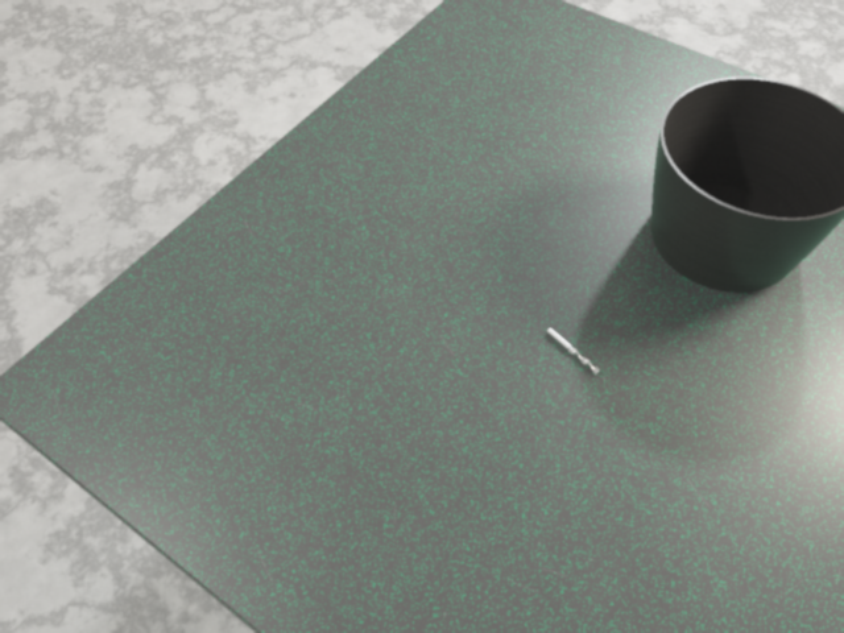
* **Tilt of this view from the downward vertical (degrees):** 35 deg
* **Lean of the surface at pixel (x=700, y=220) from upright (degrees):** 7 deg
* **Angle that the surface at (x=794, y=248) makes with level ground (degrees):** 82 deg
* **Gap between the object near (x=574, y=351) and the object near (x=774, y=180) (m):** 0.17 meters
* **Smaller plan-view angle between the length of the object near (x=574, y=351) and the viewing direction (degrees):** 40 deg
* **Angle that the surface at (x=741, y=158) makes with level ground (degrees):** 80 deg
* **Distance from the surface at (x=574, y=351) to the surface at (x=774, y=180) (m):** 0.37 meters
